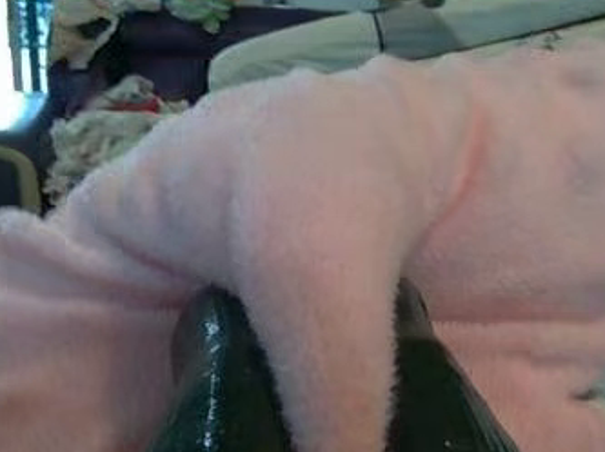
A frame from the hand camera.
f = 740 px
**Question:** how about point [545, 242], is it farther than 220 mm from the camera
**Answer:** No.

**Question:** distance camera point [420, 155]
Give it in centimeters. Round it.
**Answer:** 10 cm.

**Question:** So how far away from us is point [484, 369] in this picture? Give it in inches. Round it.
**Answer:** 4 in.

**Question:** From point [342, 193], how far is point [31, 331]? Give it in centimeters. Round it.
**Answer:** 6 cm.

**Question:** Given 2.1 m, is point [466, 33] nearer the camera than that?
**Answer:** Yes.

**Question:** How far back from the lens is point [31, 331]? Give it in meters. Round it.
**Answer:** 0.11 m.

